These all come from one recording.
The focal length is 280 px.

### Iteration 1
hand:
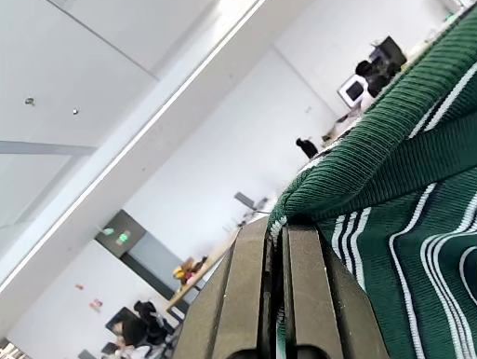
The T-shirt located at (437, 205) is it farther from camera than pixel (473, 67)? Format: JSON {"estimate": true}
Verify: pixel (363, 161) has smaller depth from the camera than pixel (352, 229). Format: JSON {"estimate": true}

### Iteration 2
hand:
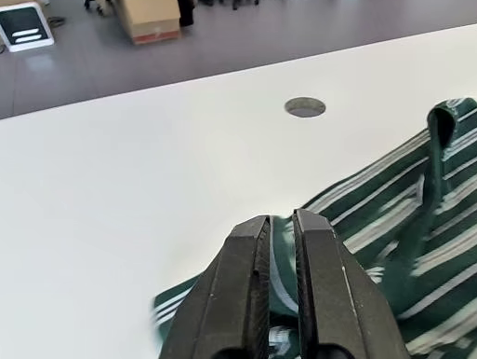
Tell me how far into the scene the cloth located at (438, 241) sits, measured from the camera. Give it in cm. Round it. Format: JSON {"estimate_cm": 19}
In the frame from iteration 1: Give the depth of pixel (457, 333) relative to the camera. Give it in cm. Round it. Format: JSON {"estimate_cm": 11}
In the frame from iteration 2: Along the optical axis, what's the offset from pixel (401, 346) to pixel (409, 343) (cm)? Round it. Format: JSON {"estimate_cm": 10}
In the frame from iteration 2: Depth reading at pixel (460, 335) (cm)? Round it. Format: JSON {"estimate_cm": 15}
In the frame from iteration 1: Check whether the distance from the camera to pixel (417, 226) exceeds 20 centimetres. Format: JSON {"estimate": false}
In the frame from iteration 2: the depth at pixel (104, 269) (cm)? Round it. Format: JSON {"estimate_cm": 22}
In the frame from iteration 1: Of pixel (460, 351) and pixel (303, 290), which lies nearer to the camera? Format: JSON {"estimate": "pixel (303, 290)"}
